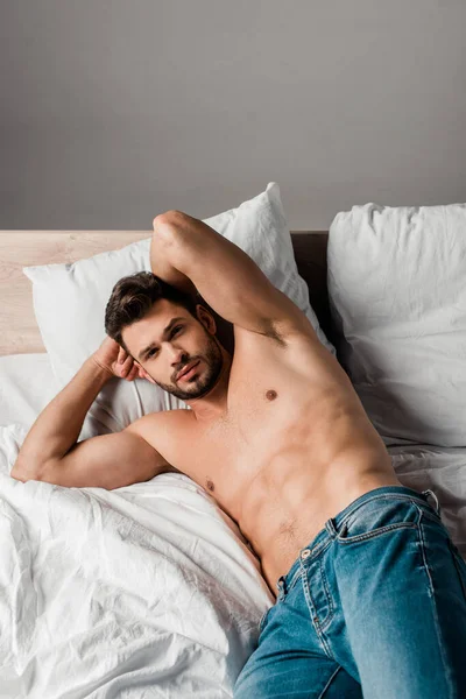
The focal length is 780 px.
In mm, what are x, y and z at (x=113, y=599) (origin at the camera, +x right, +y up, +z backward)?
(-197, -412, -1284)

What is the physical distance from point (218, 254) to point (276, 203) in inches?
14.7

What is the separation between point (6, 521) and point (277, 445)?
20.3 inches

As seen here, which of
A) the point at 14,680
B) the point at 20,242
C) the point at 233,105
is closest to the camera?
the point at 14,680

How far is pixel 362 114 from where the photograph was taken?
2.25 meters

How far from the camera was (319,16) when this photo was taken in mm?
2164

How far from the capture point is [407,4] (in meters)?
2.16

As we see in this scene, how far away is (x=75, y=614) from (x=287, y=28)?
1656 millimetres

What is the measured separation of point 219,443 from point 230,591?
0.30 metres

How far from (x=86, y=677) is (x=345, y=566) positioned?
16.4 inches

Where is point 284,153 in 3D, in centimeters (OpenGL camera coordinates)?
(15, 57, -227)

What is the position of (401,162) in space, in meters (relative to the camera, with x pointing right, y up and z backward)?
(0.50, 0.55, -2.30)

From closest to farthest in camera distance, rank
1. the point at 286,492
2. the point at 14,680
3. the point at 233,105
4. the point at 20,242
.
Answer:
the point at 14,680, the point at 286,492, the point at 20,242, the point at 233,105

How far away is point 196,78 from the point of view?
2205 millimetres

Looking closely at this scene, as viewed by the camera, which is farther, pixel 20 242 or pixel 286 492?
pixel 20 242

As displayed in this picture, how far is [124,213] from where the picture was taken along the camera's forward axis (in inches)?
91.4

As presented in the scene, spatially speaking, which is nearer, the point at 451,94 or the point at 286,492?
the point at 286,492

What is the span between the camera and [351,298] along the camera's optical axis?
5.76 ft

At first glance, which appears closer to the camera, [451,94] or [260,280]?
[260,280]

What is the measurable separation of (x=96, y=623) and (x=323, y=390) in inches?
22.3

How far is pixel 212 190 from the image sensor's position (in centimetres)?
231

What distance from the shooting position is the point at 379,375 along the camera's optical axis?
5.76 feet

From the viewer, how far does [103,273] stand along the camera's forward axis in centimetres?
175
